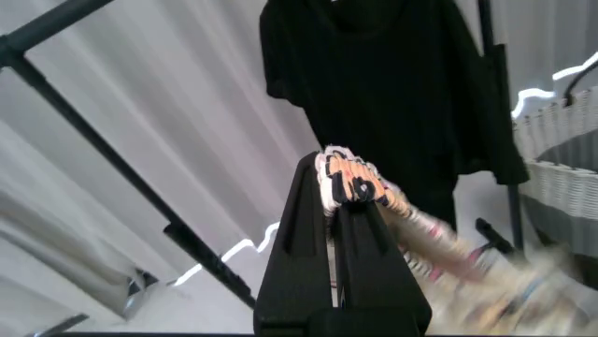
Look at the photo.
> Tell me how far into the scene the point at (55, 120) sits, measured from the camera.
43.1 in
> Tell me how far into the scene the point at (191, 106) sits, measured from the camera.
47.1 in
> Tell me how far into the scene the point at (103, 312) sits, measured from the camera.
59.1 in
> Tell me how far into the scene the point at (248, 229) sits, measured from the camera.
61.5 in
> Tell me how far into the scene the point at (260, 65) sits, measured from the camera.
45.8 in
> Tell me how far into the scene the point at (288, 27) sits, measured from the camera.
21.7 in
> Tell me the distance from the camera to the point at (168, 19).
39.8 in
